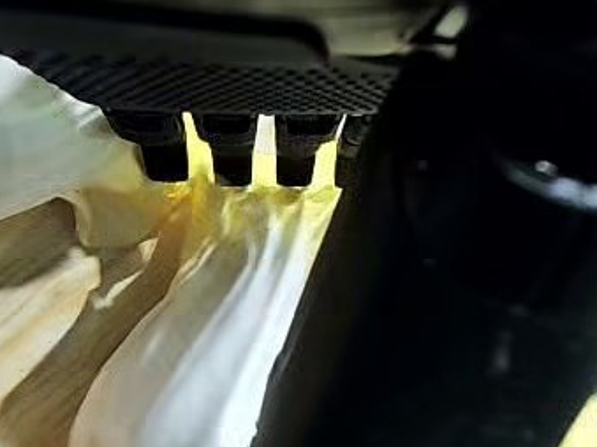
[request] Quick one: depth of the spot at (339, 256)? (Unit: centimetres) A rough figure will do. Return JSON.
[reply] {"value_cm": 6}
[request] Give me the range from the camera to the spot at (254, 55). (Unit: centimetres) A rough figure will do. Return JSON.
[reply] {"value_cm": 7}
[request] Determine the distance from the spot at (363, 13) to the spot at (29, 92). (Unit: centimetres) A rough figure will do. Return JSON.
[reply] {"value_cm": 10}
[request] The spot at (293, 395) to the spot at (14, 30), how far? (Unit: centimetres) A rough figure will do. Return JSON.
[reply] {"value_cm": 6}
